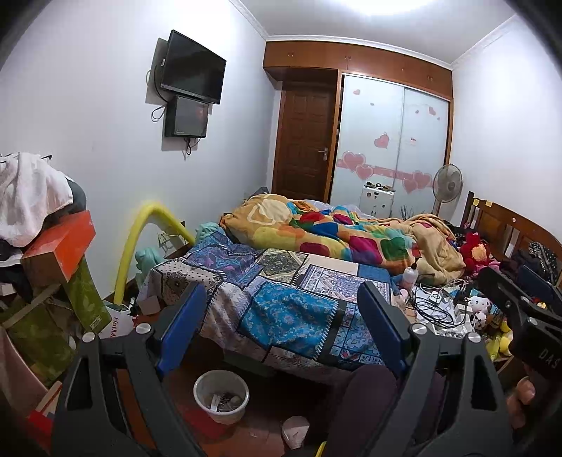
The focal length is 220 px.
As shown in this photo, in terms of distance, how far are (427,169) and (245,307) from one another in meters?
2.71

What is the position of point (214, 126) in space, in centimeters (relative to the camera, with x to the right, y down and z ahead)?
(-60.9, -91.6, 174.8)

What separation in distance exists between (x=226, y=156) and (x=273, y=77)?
1.71 metres

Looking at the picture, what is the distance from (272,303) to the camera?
24.80 inches

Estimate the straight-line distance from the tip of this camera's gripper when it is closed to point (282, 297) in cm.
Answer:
55.2

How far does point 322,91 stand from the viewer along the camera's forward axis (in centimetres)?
275.2

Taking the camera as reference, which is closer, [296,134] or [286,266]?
[286,266]

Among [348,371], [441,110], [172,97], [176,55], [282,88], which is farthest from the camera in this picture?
[282,88]

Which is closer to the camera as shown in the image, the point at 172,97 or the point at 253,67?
the point at 172,97

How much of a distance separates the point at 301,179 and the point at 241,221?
2352 millimetres

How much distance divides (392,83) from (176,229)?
284.7 centimetres

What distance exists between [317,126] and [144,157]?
2563mm

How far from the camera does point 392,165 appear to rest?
2325mm

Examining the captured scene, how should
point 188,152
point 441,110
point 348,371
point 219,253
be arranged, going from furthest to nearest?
point 441,110, point 188,152, point 219,253, point 348,371

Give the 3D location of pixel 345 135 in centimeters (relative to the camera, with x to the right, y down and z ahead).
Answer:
(77.6, -110.5, 237.4)

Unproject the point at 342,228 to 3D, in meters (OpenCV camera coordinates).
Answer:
(0.309, 0.006, 1.055)

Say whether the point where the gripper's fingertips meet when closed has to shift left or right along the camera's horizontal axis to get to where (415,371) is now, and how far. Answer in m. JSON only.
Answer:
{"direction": "right", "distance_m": 0.052}

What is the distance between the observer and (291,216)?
120.3 cm

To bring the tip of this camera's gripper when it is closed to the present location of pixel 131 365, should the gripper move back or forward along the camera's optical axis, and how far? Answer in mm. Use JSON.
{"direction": "back", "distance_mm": 72}

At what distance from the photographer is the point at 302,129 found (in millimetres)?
3045

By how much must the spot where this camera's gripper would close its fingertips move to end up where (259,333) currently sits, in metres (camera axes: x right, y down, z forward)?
(-0.063, 0.277, 0.449)

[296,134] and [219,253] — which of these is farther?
[296,134]

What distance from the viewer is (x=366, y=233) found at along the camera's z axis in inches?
39.78

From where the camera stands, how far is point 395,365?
0.248 feet

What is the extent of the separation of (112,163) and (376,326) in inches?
51.32

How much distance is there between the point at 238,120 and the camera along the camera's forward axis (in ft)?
7.01

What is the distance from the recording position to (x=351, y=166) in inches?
97.08
